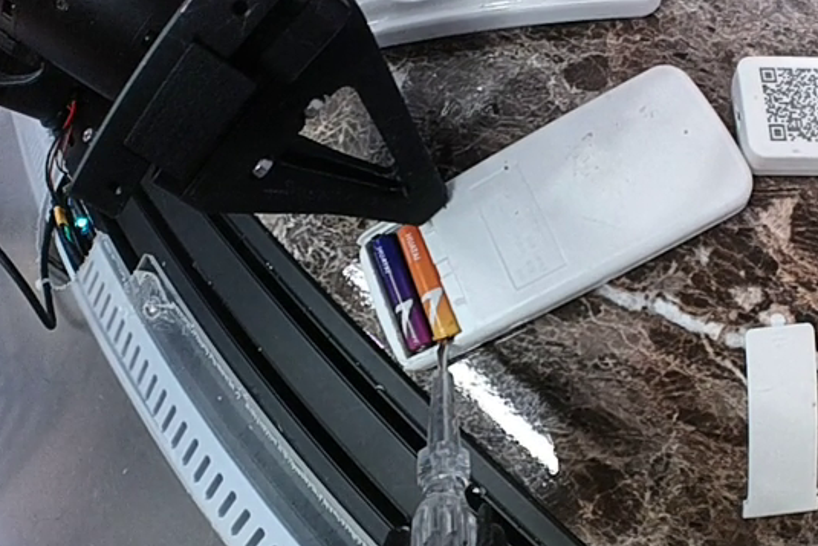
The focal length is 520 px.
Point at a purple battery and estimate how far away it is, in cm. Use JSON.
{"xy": [386, 250], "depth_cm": 18.1}
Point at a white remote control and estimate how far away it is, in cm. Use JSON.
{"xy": [814, 117], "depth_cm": 12.6}
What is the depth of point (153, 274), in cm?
24.3
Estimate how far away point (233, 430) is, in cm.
21.5
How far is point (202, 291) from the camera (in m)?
0.237
